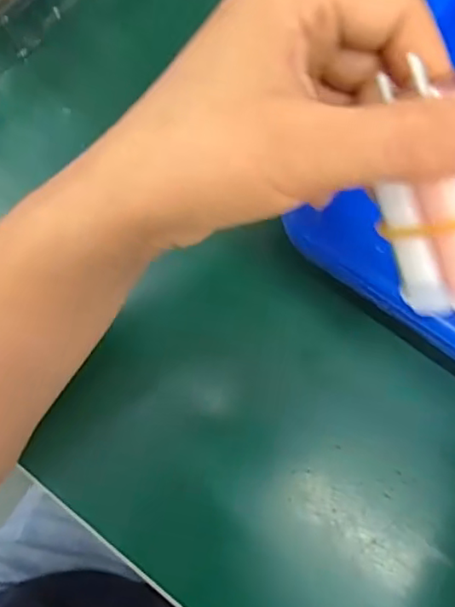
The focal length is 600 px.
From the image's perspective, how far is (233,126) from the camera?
0.15 metres

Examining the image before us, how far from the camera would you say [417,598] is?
31.5 centimetres

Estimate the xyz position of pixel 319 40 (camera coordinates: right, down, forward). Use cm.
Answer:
(2.6, -7.6, 16.5)

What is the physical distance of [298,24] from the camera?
158 mm

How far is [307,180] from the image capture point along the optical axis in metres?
0.15

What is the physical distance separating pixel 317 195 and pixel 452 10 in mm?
210

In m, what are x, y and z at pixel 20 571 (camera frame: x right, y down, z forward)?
(-0.139, 0.177, 0.418)

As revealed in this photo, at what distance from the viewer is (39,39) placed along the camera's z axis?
331 mm

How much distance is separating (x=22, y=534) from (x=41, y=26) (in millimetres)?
342

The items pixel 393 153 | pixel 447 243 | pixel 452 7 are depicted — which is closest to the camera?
pixel 393 153

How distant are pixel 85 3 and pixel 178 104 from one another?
0.23 meters

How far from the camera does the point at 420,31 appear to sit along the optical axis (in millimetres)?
169

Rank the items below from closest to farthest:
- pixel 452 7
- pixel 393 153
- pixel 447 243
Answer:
pixel 393 153 → pixel 447 243 → pixel 452 7

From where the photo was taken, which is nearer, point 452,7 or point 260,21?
point 260,21

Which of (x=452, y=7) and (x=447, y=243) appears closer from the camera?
(x=447, y=243)

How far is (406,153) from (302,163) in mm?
25

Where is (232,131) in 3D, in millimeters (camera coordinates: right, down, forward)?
(1, -45, 151)

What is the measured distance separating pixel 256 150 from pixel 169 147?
0.02 metres

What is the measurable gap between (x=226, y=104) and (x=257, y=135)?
1.3cm

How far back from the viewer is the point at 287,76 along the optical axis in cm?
15.8

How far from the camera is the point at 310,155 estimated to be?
5.72 inches

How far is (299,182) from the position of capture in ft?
0.49
